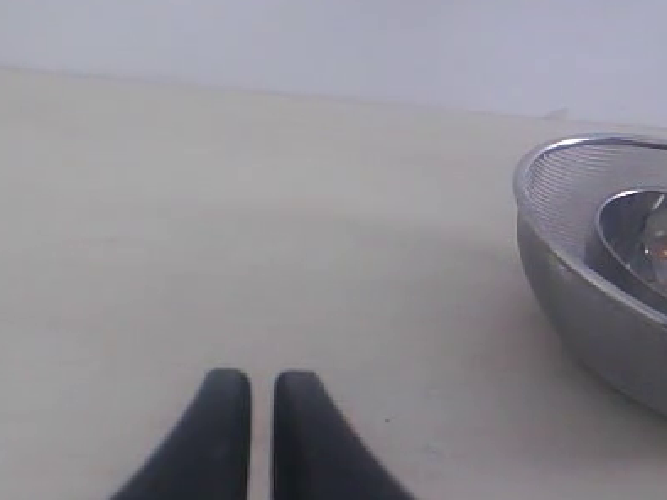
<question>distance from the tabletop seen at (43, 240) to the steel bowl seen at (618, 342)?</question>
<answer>29.5 cm</answer>
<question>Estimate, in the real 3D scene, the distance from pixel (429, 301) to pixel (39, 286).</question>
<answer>20.7 cm</answer>
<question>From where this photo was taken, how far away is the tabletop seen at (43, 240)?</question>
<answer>44.6 cm</answer>
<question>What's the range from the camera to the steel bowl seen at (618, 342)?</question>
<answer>37.4 cm</answer>
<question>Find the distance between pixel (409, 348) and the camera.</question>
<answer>42.2 cm</answer>
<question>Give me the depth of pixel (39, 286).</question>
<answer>41.1 cm</answer>
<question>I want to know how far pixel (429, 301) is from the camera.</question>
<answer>46.0 cm</answer>
